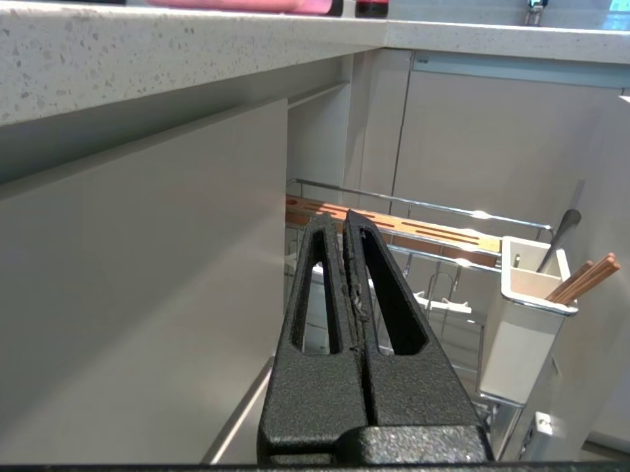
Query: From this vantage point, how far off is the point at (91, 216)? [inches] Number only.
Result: 8.8
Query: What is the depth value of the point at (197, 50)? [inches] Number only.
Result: 9.6
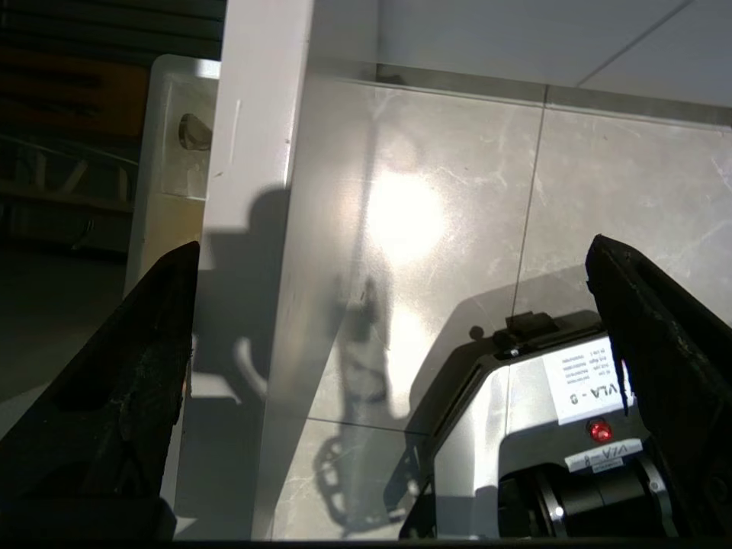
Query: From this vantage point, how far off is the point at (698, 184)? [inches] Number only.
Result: 33.0
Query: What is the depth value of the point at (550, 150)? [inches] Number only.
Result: 34.1
